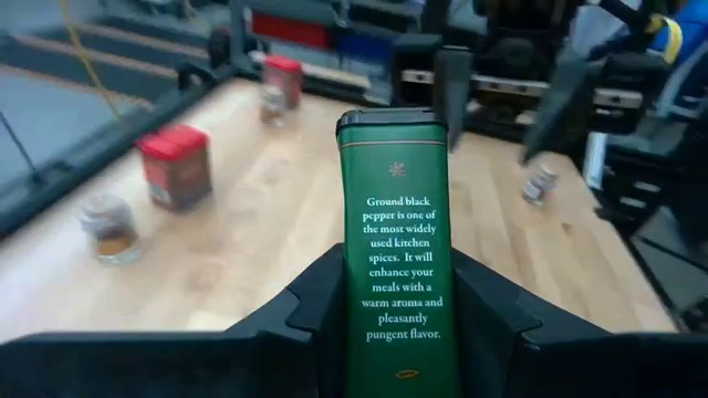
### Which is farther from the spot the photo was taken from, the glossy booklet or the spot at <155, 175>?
This image doesn't seem to have a glossy booklet in it.

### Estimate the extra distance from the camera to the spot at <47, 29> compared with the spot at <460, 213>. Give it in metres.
2.410m farther.

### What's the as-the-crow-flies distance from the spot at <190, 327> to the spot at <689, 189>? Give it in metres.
About 0.932m apart.

